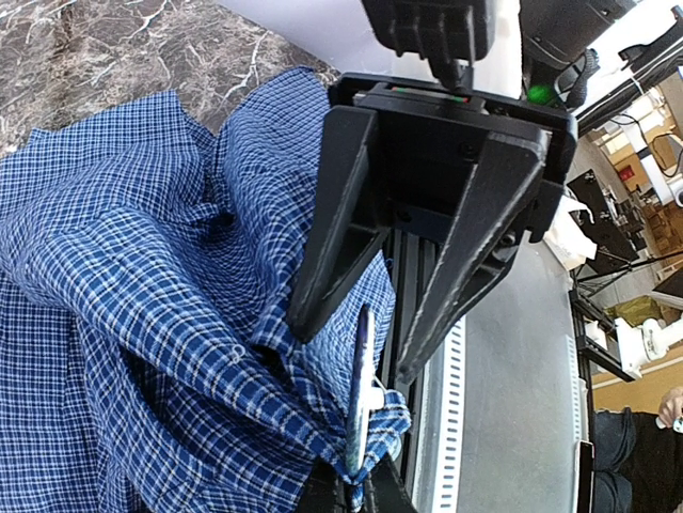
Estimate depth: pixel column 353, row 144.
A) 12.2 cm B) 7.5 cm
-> A)
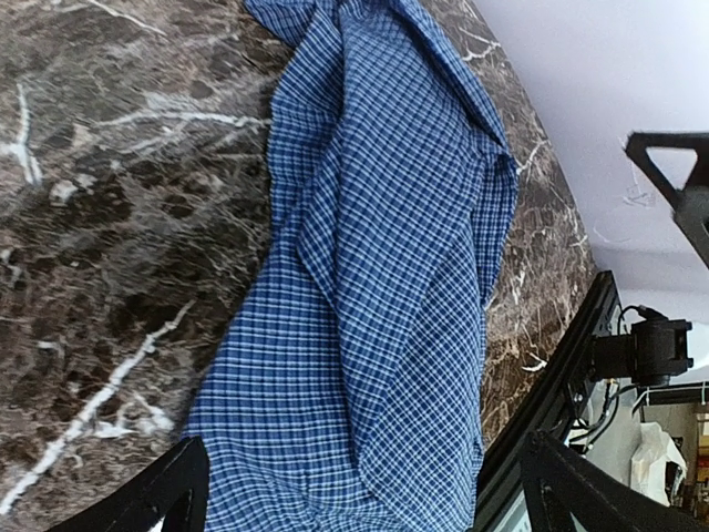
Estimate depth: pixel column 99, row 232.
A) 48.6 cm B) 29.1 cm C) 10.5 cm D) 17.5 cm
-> D)
